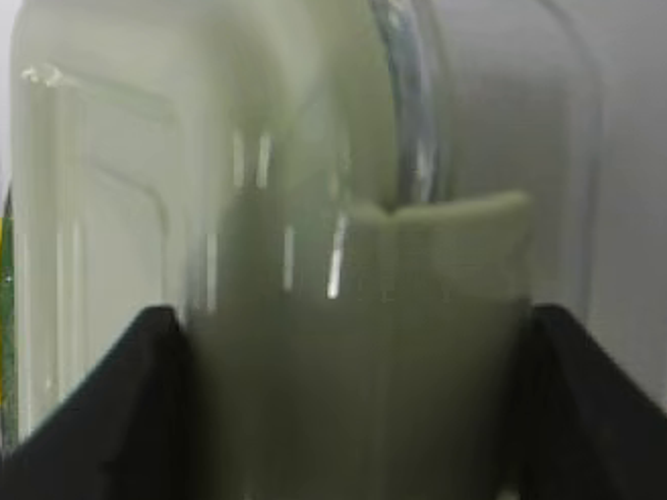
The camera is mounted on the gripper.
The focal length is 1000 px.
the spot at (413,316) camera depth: 98 mm
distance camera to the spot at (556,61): 147 mm
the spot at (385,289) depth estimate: 96 mm
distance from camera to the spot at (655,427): 90 mm
